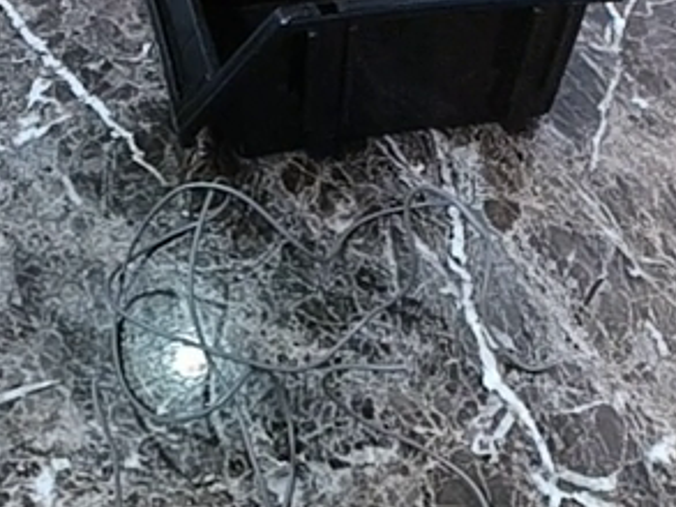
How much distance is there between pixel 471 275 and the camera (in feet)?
0.994

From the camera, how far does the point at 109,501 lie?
23.6cm

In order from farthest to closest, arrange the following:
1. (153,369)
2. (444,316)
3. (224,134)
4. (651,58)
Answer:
1. (651,58)
2. (224,134)
3. (444,316)
4. (153,369)

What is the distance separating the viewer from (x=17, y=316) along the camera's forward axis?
10.70 inches

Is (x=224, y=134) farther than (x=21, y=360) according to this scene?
Yes

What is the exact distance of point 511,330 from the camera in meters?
0.290

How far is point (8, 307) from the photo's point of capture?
10.78 inches

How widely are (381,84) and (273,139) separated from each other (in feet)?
0.162

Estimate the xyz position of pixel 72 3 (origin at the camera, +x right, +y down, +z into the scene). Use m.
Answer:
(-0.133, -0.133, 0.383)

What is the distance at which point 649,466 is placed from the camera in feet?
0.864

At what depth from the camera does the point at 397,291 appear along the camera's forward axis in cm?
29.5

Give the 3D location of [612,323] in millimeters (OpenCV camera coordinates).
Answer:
(108, 25, 297)

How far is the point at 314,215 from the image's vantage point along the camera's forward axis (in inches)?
12.28

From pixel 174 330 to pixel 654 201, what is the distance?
0.216 meters

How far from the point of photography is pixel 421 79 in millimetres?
312

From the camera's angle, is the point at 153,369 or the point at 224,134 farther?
the point at 224,134

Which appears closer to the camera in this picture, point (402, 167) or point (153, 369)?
point (153, 369)

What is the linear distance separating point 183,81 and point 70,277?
89 mm

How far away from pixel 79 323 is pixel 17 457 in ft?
0.180

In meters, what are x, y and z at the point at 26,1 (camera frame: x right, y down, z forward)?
(-0.160, -0.138, 0.384)

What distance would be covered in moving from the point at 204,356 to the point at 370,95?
12.2 cm

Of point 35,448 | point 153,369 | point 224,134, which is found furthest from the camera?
point 224,134

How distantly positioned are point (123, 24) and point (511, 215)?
208 millimetres
